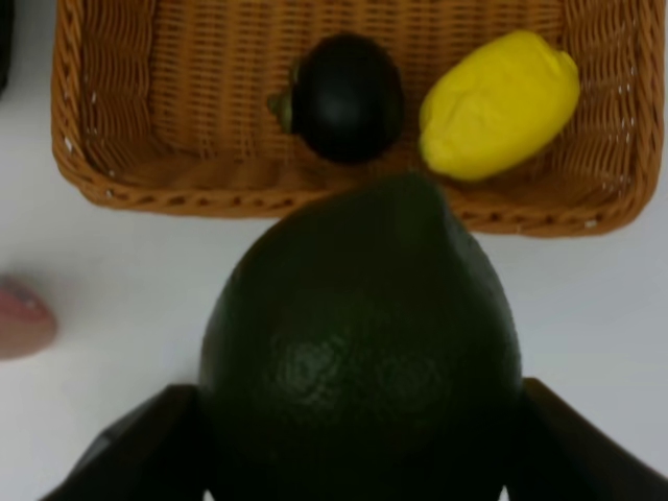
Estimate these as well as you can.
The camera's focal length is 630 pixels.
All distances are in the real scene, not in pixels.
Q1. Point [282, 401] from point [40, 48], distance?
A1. 362 millimetres

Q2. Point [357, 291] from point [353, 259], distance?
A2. 5 millimetres

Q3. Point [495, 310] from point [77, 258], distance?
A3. 326 millimetres

